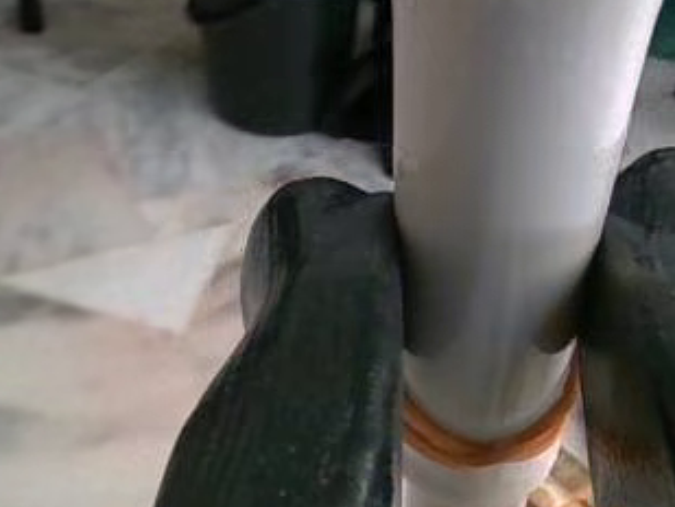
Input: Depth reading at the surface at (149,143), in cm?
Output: roughly 136.1 centimetres
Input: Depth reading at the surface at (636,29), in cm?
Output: roughly 6.8 centimetres
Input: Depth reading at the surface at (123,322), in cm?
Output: roughly 110.4 centimetres
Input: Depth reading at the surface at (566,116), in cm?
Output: roughly 7.0 centimetres
